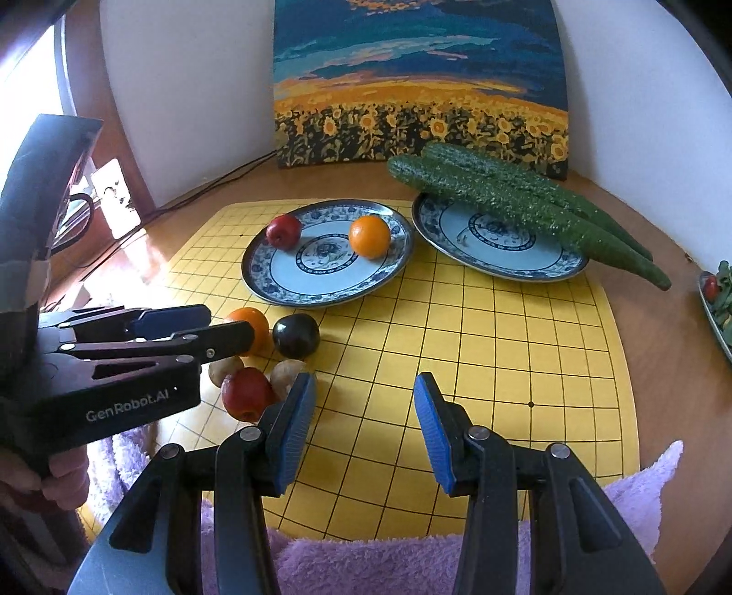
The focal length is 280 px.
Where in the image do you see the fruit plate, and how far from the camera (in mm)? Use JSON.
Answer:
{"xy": [320, 292], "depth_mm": 207}

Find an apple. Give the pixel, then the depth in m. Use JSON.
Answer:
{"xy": [284, 230], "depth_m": 0.233}

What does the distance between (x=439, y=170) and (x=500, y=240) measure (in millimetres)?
87

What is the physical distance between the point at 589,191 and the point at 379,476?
49.1cm

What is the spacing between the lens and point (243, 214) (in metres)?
0.328

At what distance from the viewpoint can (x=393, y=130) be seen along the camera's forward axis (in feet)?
1.219

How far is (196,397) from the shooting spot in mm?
89

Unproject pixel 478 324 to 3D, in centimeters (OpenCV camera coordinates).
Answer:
(7.5, 1.2, 17.9)

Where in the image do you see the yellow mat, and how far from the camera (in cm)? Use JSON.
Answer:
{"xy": [503, 347], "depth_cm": 16.4}

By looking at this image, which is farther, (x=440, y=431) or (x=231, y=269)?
(x=231, y=269)

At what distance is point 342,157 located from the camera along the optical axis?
410 millimetres

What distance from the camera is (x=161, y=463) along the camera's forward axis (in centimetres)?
5.5

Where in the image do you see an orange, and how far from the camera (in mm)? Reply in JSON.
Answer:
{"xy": [369, 236], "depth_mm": 209}

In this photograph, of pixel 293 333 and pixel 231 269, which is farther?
pixel 231 269

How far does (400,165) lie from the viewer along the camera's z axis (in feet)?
0.836

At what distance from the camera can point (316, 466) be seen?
0.423 feet

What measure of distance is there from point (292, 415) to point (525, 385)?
13.4 cm

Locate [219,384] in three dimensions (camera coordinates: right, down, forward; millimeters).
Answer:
(-88, 46, 148)

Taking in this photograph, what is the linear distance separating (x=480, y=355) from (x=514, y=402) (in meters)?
0.037

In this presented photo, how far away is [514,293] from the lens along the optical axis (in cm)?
19.3

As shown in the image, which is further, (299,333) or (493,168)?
(493,168)
